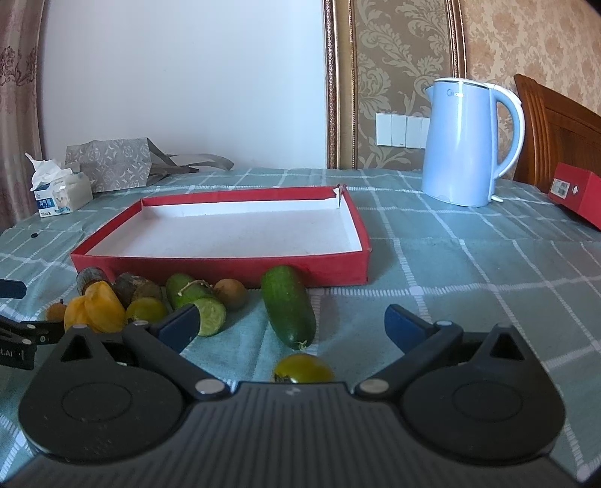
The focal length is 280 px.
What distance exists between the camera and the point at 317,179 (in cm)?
58.6

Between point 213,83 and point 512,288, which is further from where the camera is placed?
point 213,83

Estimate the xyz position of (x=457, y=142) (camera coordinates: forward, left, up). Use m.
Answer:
(0.417, -0.296, 0.171)

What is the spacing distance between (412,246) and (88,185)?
2.243ft

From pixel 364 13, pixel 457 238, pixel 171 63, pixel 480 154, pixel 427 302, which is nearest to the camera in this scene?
pixel 427 302

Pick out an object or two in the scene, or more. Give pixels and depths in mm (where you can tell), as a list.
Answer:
- green tomato (303, 368): 133 mm
- kettle (465, 142): 408 mm
- empty red tray (225, 258)

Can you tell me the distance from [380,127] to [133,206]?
0.626 metres

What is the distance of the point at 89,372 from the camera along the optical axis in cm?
5.0

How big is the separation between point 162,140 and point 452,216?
2.898ft

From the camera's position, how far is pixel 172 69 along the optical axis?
2.428 ft

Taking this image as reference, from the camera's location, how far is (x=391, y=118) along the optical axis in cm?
67.5

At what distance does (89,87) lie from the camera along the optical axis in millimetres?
763

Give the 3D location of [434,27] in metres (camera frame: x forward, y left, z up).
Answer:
(0.544, -0.402, 0.593)

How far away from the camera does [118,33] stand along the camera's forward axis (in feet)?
2.205

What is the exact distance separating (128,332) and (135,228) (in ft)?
1.129

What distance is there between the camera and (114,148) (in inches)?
21.83

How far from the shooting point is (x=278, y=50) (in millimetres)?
704

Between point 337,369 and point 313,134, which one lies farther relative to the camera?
point 313,134
